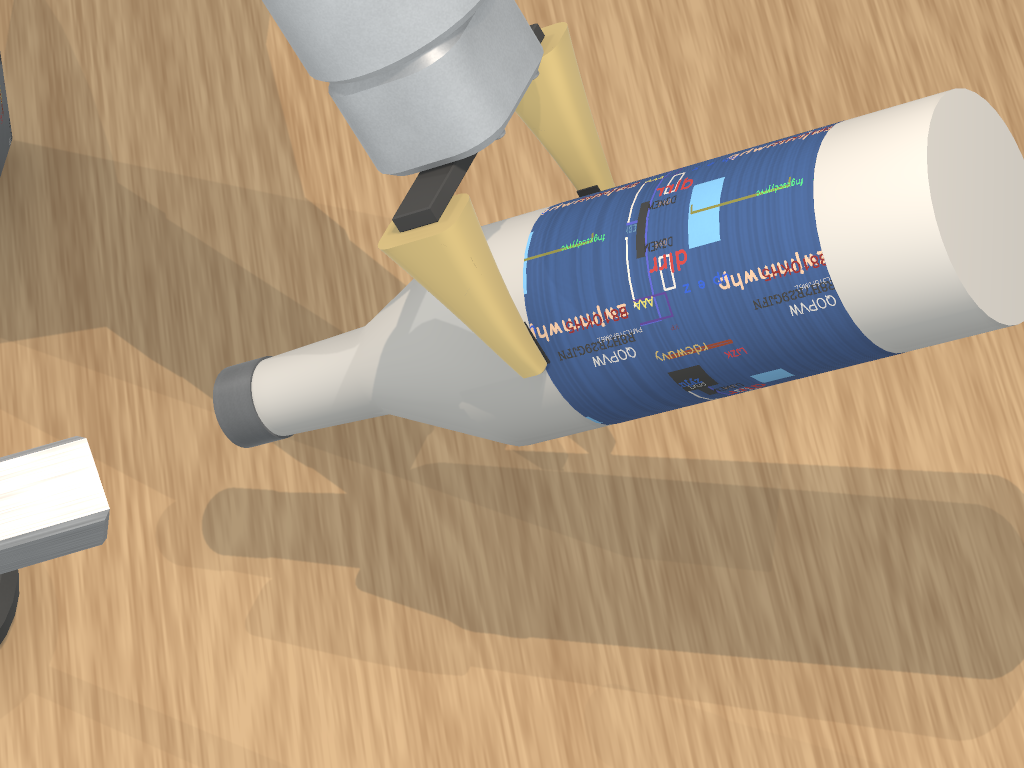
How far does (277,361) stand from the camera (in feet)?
4.055

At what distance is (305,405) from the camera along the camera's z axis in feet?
4.020

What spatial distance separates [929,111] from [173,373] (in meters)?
0.415

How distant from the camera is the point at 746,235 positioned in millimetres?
1099

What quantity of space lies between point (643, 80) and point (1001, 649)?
327mm

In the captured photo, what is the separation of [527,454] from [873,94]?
0.249 metres

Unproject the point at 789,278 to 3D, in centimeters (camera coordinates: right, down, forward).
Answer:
(8.6, -3.3, 109.2)

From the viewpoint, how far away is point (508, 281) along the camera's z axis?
3.775 feet

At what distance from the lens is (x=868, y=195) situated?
1076 millimetres

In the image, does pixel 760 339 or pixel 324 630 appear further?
pixel 324 630

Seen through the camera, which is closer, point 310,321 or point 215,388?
point 215,388

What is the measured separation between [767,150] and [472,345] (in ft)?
0.392

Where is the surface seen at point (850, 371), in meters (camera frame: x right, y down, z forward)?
(0.134, -0.005, 1.394)

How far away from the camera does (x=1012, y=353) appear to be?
55.16 inches

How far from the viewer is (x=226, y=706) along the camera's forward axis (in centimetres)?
128.5

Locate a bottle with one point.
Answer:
(692,287)

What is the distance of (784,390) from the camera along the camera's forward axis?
1387 millimetres

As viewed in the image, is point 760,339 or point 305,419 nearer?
point 760,339
